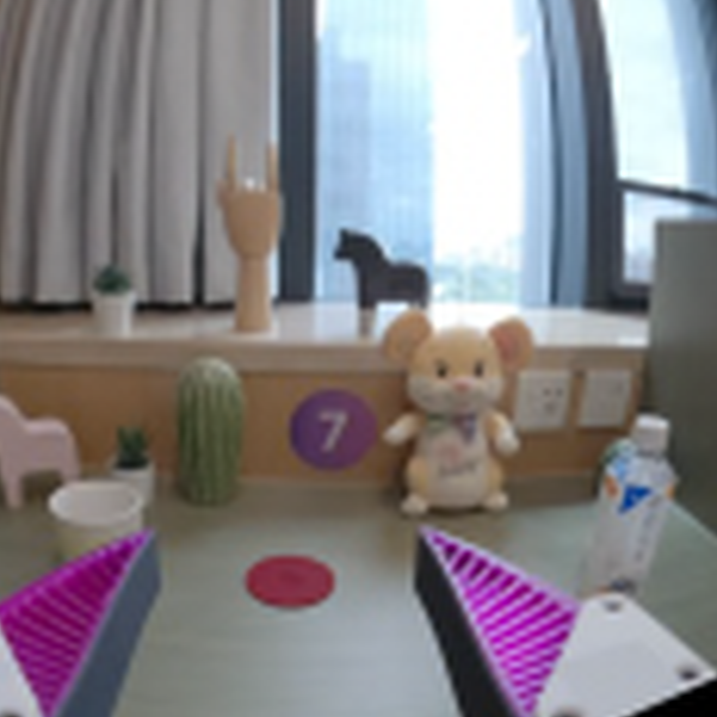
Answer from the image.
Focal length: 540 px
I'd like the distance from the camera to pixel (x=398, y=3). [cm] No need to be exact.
118 centimeters.
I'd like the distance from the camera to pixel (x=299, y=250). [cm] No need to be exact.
115 centimeters.
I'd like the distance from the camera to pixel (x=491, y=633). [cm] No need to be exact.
10 centimeters.
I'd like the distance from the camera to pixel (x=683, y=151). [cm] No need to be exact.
135 centimeters.
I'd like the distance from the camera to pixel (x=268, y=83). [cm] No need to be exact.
96 centimeters.
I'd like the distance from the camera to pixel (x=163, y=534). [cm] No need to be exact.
57 centimeters.
